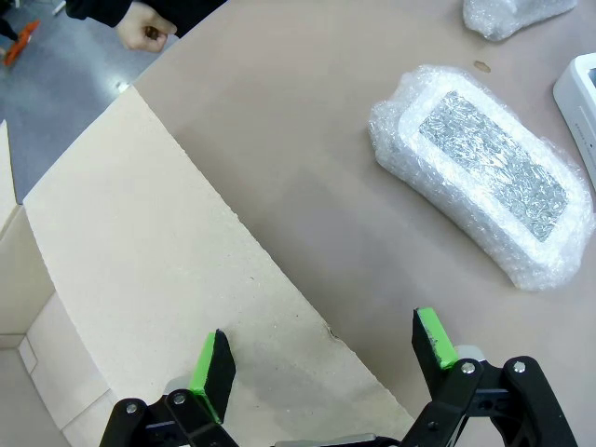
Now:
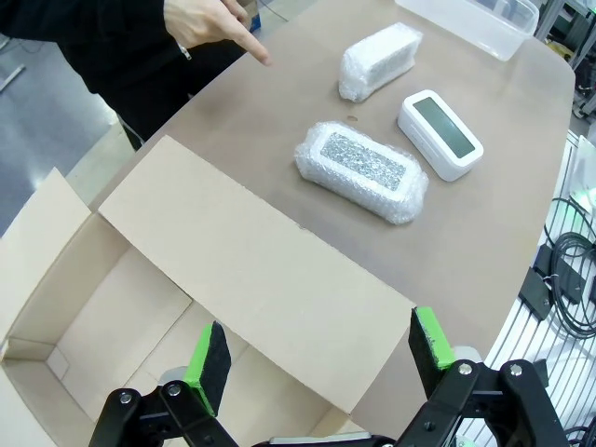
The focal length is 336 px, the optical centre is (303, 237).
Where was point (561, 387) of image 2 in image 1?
out of view
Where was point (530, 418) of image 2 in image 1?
on the gripper
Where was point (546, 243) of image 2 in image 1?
out of view
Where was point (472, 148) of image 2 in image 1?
out of view
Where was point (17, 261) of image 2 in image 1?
out of view
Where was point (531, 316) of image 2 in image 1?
out of view
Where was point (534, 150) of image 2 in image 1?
out of view
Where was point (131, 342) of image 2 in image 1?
[95, 361]
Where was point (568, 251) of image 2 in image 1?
out of view
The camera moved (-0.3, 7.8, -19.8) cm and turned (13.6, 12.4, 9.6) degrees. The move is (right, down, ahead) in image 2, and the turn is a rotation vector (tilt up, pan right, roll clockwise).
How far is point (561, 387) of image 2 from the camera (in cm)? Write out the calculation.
Match in image 1: out of view, so can't triangulate
Estimated depth ≈ 44.7 cm
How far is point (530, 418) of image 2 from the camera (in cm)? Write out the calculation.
Match in image 1: it moves with the camera, so can't triangulate
Estimated depth ≈ 6.6 cm
